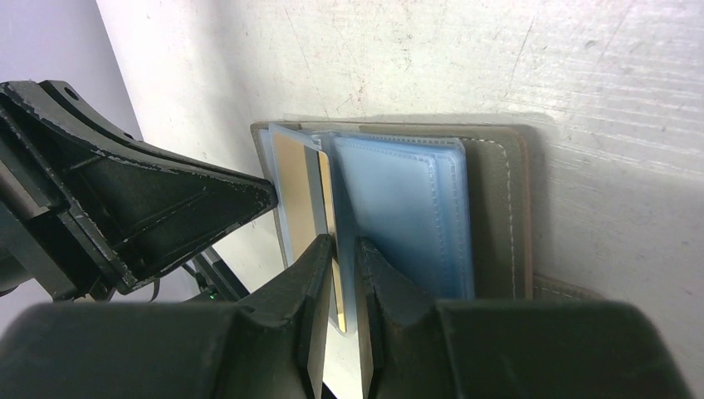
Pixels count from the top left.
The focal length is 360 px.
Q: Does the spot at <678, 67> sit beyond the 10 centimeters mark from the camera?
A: no
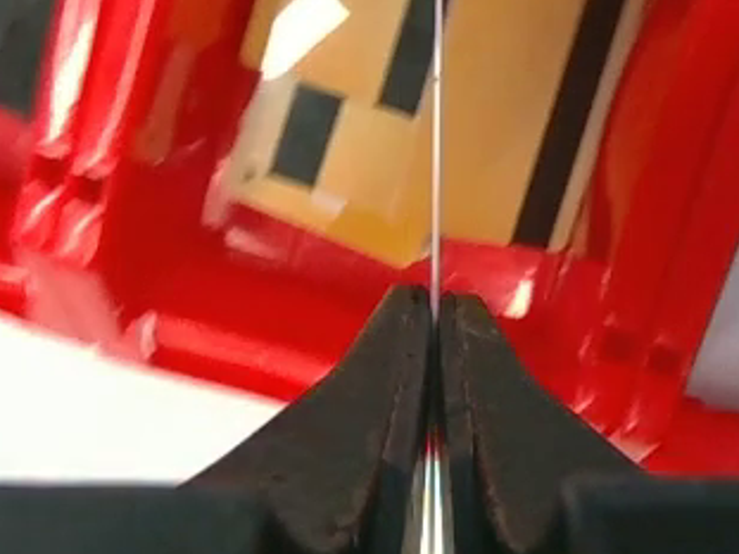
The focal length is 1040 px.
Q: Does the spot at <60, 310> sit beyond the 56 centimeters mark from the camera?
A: no
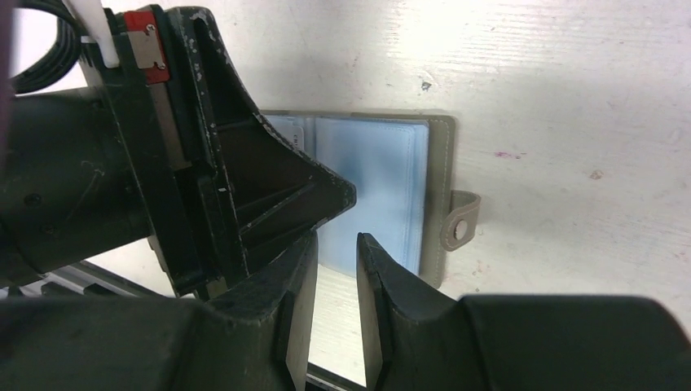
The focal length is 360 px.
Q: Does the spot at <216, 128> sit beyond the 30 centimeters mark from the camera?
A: no
